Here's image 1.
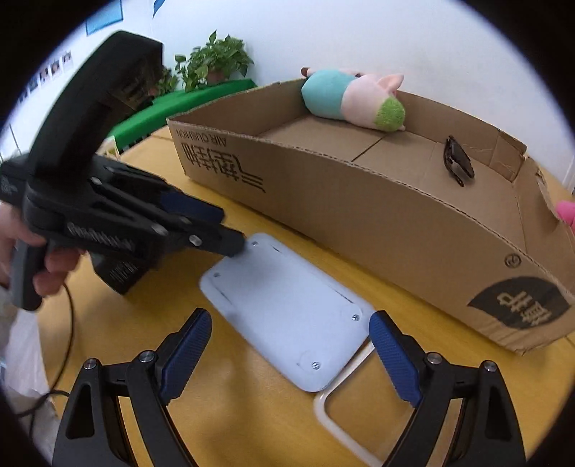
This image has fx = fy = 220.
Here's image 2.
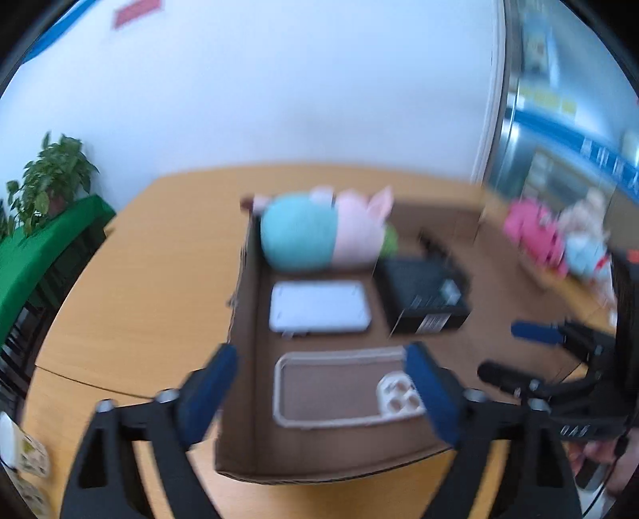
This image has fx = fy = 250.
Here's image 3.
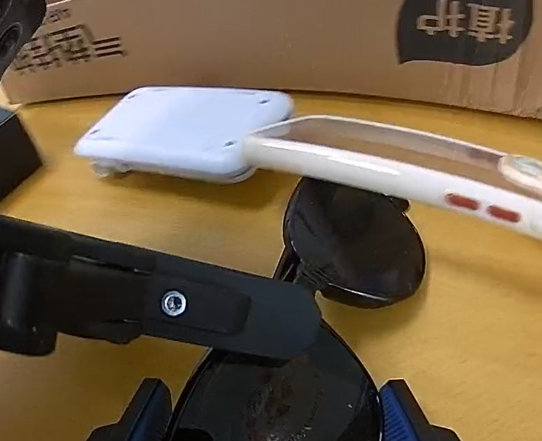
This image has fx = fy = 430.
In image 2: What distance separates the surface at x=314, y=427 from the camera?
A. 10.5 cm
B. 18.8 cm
B
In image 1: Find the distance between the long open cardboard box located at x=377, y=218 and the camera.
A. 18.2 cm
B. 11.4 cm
B
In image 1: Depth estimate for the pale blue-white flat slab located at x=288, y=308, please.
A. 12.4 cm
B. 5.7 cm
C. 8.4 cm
A
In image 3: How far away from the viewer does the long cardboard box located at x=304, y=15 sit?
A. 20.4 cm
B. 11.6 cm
A
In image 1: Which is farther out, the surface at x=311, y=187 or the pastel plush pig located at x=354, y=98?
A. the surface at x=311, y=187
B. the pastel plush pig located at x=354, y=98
B
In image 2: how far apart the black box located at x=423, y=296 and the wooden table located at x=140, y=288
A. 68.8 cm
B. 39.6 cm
B
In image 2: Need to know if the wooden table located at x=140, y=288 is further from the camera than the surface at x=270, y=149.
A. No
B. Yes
A
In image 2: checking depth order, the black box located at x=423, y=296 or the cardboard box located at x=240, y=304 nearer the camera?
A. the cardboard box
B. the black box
A
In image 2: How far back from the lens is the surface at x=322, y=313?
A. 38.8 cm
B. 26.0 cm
B
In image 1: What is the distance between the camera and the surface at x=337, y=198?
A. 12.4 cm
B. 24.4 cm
A
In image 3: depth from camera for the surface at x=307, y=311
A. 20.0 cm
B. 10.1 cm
B
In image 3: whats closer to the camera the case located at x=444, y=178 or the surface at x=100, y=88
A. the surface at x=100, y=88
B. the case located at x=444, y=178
B
